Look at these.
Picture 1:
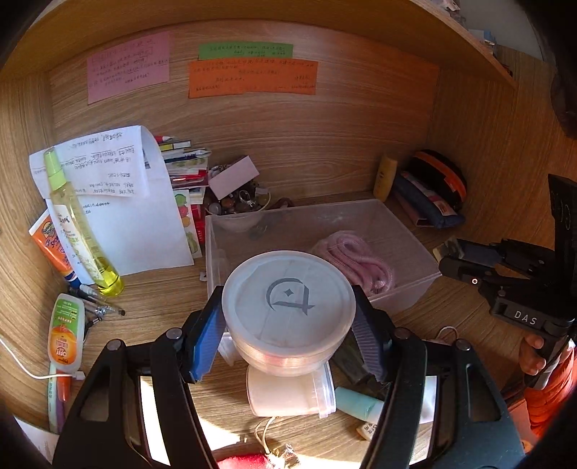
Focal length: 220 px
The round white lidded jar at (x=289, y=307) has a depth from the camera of 10 cm.
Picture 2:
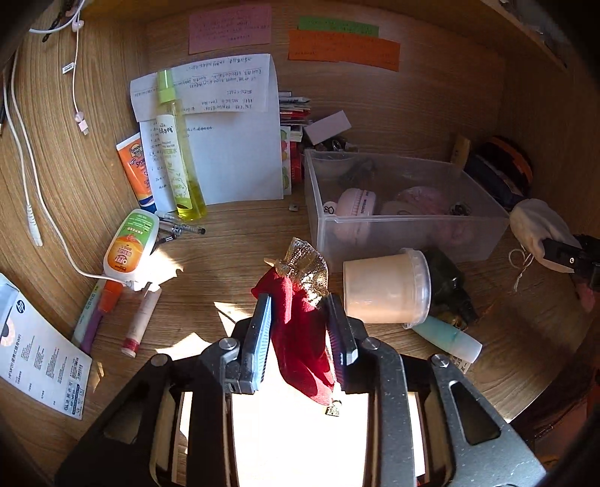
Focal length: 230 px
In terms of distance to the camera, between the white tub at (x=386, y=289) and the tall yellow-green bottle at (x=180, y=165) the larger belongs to the tall yellow-green bottle.
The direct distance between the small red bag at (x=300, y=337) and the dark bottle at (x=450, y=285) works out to 15 cm.
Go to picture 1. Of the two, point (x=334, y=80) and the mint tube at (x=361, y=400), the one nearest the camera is the mint tube at (x=361, y=400).
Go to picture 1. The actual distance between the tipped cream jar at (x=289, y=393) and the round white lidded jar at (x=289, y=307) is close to 10 cm.
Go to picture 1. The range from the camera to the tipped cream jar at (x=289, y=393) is 14 cm.
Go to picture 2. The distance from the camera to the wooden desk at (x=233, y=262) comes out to 25 cm.
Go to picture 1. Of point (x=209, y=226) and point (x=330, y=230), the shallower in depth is point (x=209, y=226).
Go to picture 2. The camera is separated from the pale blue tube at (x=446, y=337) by 16 cm.
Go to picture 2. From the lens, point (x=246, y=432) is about 12 cm away.
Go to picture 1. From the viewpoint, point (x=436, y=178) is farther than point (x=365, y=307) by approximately 29 cm.
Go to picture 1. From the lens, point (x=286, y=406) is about 13 cm away.
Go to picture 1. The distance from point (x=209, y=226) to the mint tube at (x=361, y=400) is 25 cm.
